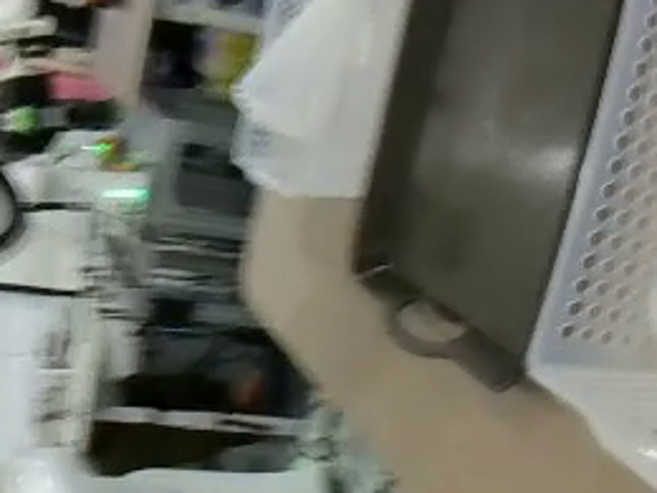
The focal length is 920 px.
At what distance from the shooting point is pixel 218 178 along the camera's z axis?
10.363ft

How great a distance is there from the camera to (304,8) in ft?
3.109

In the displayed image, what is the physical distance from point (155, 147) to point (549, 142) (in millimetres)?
2161

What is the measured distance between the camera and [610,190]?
0.432 m

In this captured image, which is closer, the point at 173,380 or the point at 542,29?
the point at 542,29

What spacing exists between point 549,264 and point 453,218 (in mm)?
132

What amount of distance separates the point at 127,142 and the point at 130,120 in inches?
3.24

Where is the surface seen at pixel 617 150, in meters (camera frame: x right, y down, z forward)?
(0.139, -0.048, 0.425)

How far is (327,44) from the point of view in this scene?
873 mm

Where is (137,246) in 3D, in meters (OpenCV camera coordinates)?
(-0.555, -0.005, 2.639)

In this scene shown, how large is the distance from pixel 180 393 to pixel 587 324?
8.810 ft

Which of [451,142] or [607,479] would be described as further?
[451,142]

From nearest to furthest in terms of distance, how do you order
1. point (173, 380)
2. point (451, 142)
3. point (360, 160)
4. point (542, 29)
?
point (542, 29) → point (451, 142) → point (360, 160) → point (173, 380)

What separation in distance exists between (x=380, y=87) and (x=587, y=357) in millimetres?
422

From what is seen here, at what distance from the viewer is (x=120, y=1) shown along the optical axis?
275.1 cm

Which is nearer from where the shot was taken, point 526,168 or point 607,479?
point 607,479

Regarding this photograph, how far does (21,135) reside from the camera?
0.983 metres

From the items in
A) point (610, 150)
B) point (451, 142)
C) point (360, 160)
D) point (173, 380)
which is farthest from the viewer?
point (173, 380)

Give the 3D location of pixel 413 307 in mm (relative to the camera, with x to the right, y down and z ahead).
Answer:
(66, 46, 709)

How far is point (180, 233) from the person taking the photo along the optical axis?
2.709 meters

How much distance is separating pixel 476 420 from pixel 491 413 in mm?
19

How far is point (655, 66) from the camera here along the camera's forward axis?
42.0cm

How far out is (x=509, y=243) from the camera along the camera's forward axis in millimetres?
611
